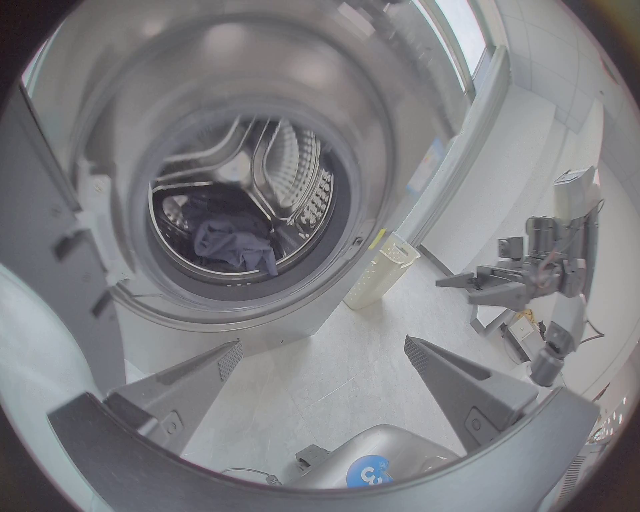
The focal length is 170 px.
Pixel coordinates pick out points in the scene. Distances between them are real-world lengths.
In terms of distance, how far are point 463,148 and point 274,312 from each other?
6.867ft

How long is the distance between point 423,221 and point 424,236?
51.9 centimetres

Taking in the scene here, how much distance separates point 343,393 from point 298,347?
234 millimetres

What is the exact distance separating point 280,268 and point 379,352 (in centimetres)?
64.3

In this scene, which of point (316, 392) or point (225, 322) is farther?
point (316, 392)

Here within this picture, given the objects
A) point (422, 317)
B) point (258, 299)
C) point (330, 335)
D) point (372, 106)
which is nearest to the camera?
point (372, 106)

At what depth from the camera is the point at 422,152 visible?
0.23 meters

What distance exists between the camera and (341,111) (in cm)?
14.7

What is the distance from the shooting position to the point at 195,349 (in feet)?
1.02

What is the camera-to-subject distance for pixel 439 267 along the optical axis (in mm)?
2100

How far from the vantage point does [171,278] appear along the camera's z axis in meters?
0.19

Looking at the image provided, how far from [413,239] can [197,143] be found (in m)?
2.15

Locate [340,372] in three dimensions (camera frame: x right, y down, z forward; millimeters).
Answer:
(78, 439, 564)

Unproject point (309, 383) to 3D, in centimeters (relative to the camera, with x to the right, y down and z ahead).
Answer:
(-3.4, 42.8, 49.5)

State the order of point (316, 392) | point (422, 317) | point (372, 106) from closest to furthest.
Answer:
point (372, 106) → point (316, 392) → point (422, 317)

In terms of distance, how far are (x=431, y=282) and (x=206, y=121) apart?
197.9 cm

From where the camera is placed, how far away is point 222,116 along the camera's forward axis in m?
0.10

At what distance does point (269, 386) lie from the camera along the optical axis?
1.441 feet

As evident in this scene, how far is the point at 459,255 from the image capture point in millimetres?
1892

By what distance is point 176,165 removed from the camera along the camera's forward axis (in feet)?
0.97

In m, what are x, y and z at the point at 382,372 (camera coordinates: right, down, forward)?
(0.269, 0.496, 0.620)

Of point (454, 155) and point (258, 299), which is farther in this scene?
point (454, 155)

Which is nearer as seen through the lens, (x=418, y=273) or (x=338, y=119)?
(x=338, y=119)
